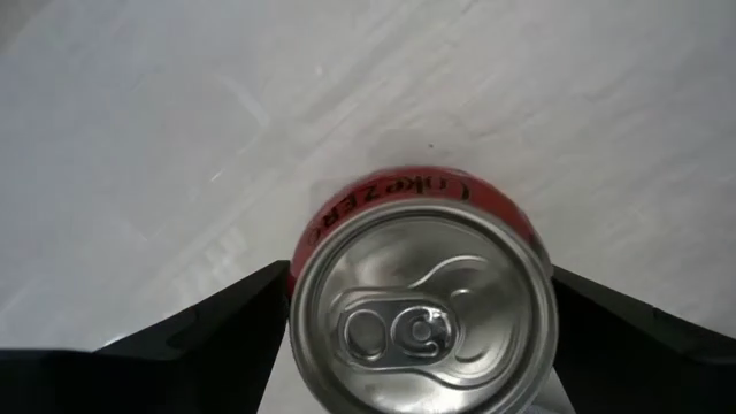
- How far away from the viewer does the point at (x=10, y=115) sit?
A: 12.6 cm
B: 20.2 cm
C: 32.3 cm
- B
- Check if the point at (x=690, y=368) is closer to camera than the point at (x=711, y=228).
A: Yes
B: No
- A
- is the camera less than 37 cm away from the point at (x=673, y=209)
A: Yes
B: No
- A
- How far back from the lens is the point at (x=447, y=204)?
A: 3.6 cm
B: 7.8 cm
C: 16.8 cm
- B
- Is the gap between the camera and the point at (x=442, y=345) smaller than 10 cm?
A: No
B: Yes
- B
- the depth at the point at (x=472, y=297)?
A: 16.5 cm
B: 3.9 cm
C: 8.0 cm
- C
